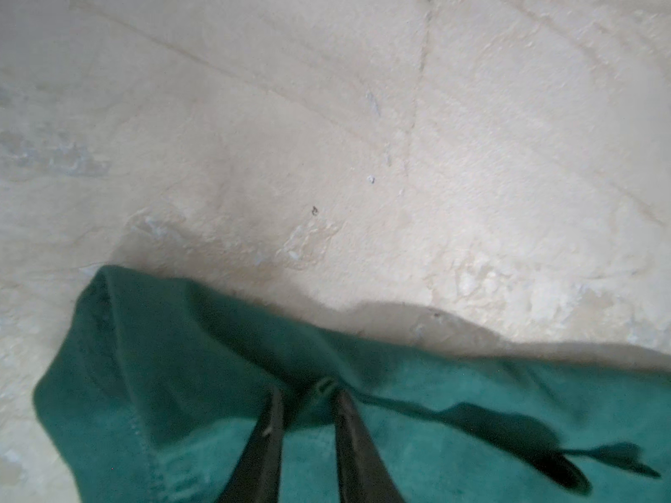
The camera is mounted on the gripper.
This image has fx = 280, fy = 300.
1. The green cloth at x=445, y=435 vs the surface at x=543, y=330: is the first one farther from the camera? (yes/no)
No
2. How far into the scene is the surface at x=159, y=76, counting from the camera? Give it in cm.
Seen from the camera, the surface at x=159, y=76 lies at a depth of 9.1 centimetres.
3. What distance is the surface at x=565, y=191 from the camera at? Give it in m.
The distance from the camera to the surface at x=565, y=191 is 0.134 metres.
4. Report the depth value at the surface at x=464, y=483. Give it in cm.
Along the camera's viewing axis, the surface at x=464, y=483 is 12.0 centimetres out.
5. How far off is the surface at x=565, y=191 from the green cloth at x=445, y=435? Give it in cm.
The actual distance between the green cloth at x=445, y=435 and the surface at x=565, y=191 is close to 11.1 centimetres.
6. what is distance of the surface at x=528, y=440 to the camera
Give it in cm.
Seen from the camera, the surface at x=528, y=440 lies at a depth of 12.9 centimetres.
